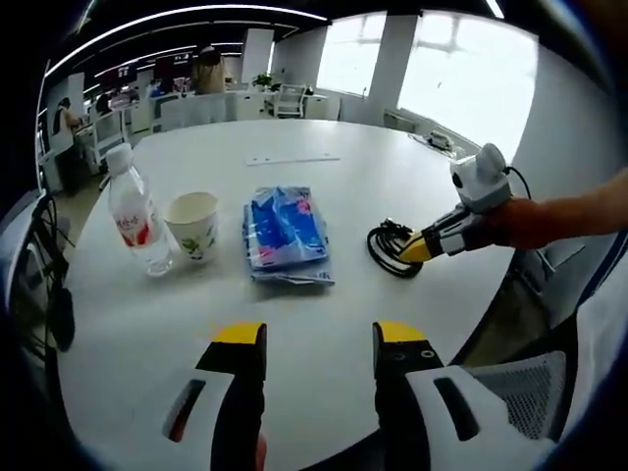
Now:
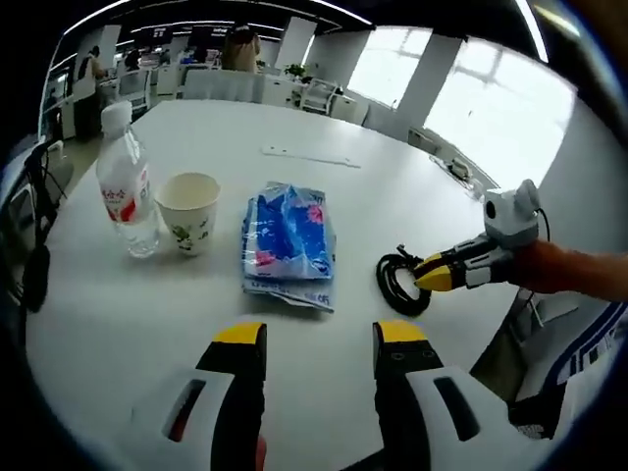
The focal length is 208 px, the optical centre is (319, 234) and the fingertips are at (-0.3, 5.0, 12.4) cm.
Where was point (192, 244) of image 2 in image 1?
[203, 253]
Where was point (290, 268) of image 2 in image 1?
[289, 254]
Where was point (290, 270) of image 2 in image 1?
[290, 256]
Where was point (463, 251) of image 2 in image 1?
[443, 223]
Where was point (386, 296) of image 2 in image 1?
[379, 265]
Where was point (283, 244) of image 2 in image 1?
[279, 237]
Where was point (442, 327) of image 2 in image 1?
[440, 286]
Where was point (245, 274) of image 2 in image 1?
[252, 267]
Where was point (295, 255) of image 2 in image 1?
[291, 241]
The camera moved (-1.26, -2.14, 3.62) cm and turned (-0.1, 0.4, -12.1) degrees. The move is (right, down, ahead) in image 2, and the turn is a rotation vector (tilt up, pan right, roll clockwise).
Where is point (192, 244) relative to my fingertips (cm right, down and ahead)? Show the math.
Match in image 1: (203, 253)
Lens distortion: too large to triangulate
Estimated depth ≈ 19.7 cm
Right of the camera ≈ -13.9 cm
Down from the camera ≈ 1.2 cm
From the fingertips = (right, down, depth) - fingertips = (-13.9, 1.2, 19.7) - (-0.3, 5.0, 12.4) = (-13.6, -3.8, 7.3) cm
If I closed now, would that point be between the fingertips? no
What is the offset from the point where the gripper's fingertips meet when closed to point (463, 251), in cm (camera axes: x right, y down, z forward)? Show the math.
Match in image 1: (443, 223)
Lens distortion: too large to triangulate
Estimated depth ≈ 22.9 cm
Right of the camera ≈ 19.3 cm
Down from the camera ≈ 2.3 cm
From the fingertips = (right, down, depth) - fingertips = (19.3, 2.3, 22.9) - (-0.3, 5.0, 12.4) = (19.6, -2.7, 10.5) cm
If I closed now, would that point be between the fingertips? no
